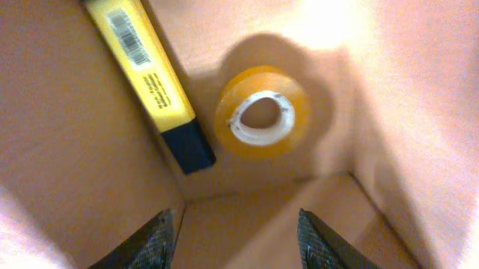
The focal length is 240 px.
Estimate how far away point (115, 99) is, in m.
0.13
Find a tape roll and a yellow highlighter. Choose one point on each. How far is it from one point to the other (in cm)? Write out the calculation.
Tape roll: pixel (263, 82), depth ≈ 14.0 cm
Yellow highlighter: pixel (118, 15), depth ≈ 12.3 cm
Difference across the image ≈ 8.2 cm
Depth difference = 14.0 − 12.3 = 1.7 cm
Total distance = √(difference across the image² + depth difference²) = √(8.2² + 1.7²) = 8.4 cm
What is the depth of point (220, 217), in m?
0.17
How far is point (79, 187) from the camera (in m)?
0.10
